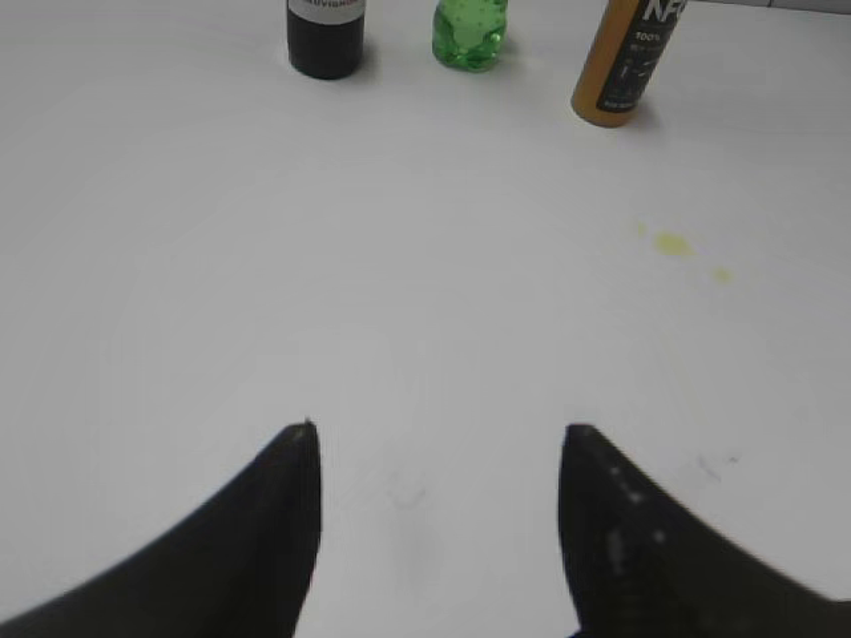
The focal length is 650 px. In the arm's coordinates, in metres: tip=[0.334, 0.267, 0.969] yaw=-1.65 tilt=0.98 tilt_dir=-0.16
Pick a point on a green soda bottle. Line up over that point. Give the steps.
Green soda bottle: at (468, 25)
Going straight down, the gripper lands: below the picture
Gap right in the picture: about 0.043 m
Gap up in the picture: about 0.414 m
Picture right, in the arm's axes = (cos(yaw), sin(yaw)) = (cos(-1.65), sin(-1.65)) = (-0.079, -0.997)
Picture up, in the arm's axes = (-sin(yaw), cos(yaw)) = (0.997, -0.079)
Move = gap right * picture right + gap up * picture up = 0.043 * (-0.079, -0.997) + 0.414 * (0.997, -0.079) = (0.409, -0.076) m
Target = tip + move = (0.334, 0.267) + (0.409, -0.076) = (0.743, 0.191) m
Length of the move = sqrt(0.409^2 + (-0.076)^2) = 0.416 m
Lined up before the move (within 0.02 m)? 0.416 >= 0.02, so no
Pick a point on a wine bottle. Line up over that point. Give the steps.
Wine bottle: at (323, 27)
Going straight down, the gripper lands: below the picture
Gap right in the picture: about -0.062 m
Gap up in the picture: about 0.387 m
Picture right, in the arm's axes = (cos(yaw), sin(yaw)) = (cos(-1.65), sin(-1.65)) = (-0.079, -0.997)
Picture up, in the arm's axes = (-sin(yaw), cos(yaw)) = (0.997, -0.079)
Move = gap right * picture right + gap up * picture up = -0.062 * (-0.079, -0.997) + 0.387 * (0.997, -0.079) = (0.391, 0.031) m
Target = tip + move = (0.334, 0.267) + (0.391, 0.031) = (0.725, 0.298) m
Length of the move = sqrt(0.391^2 + 0.031^2) = 0.392 m
Lined up before the move (within 0.02 m)? 0.392 >= 0.02, so no
